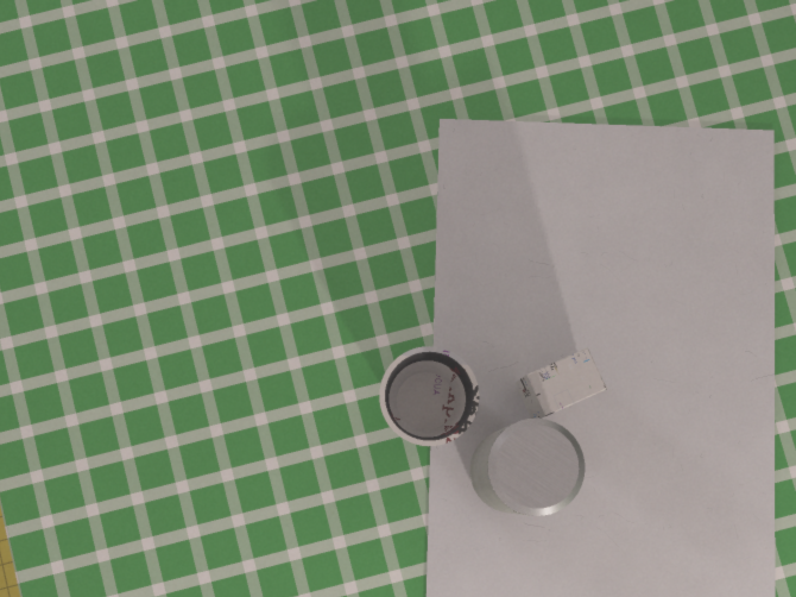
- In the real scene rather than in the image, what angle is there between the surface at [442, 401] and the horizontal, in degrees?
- 0 degrees
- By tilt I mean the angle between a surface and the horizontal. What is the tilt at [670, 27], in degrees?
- 0 degrees
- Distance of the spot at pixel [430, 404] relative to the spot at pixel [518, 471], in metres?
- 0.14 m
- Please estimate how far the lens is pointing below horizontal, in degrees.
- 82 degrees
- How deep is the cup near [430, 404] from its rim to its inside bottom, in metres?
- 0.05 m
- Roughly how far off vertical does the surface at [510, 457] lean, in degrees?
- 90 degrees
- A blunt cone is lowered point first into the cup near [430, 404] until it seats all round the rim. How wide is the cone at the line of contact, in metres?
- 0.05 m
